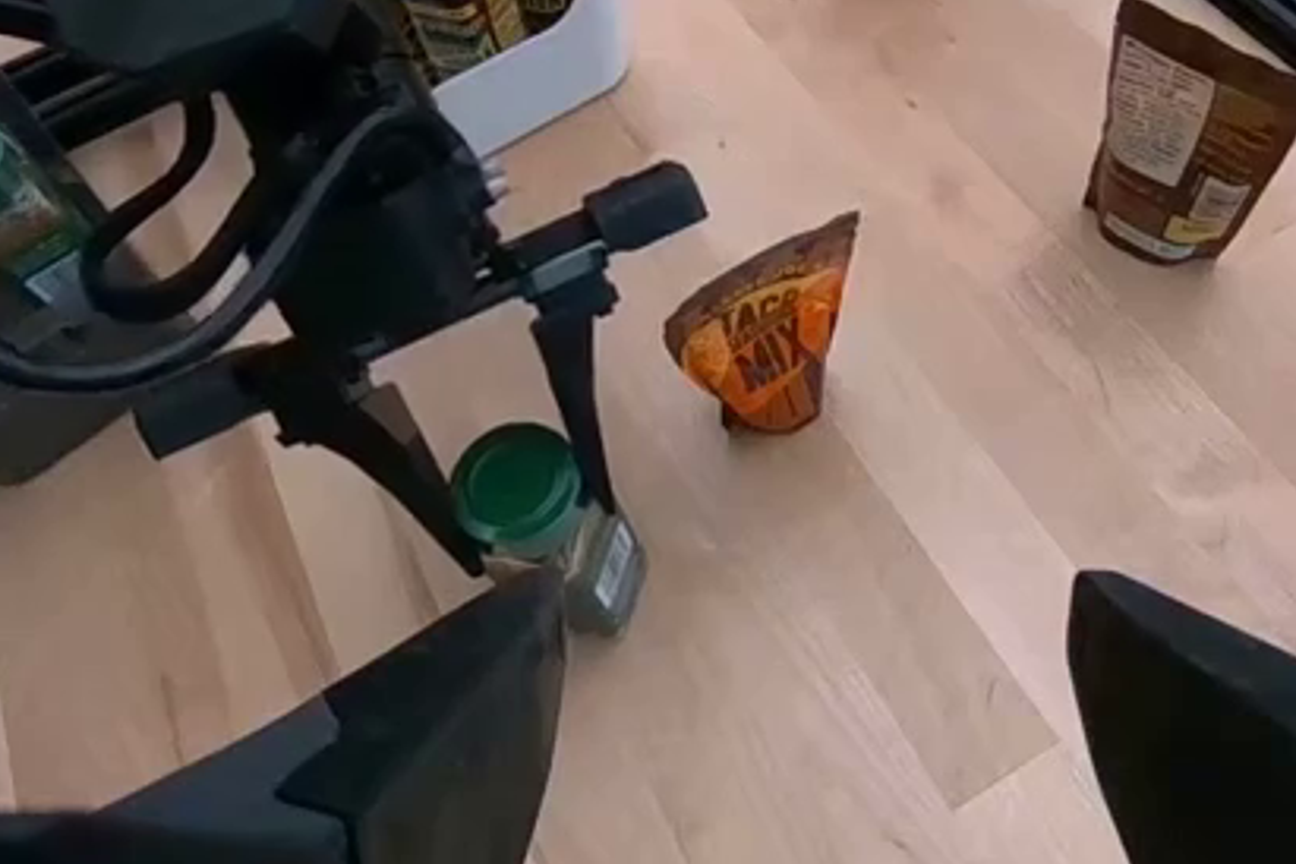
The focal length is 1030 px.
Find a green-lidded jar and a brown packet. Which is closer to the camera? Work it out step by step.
Green-lidded jar: at (515, 477), depth ~ 33.6 cm
Brown packet: at (1209, 108), depth ~ 38.9 cm
Depths: 33.6 < 38.9
Closer to the camera: green-lidded jar
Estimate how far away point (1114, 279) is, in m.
0.466
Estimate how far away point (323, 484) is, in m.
0.468
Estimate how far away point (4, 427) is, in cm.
46.2
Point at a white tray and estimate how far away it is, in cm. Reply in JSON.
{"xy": [543, 77], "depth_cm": 53.0}
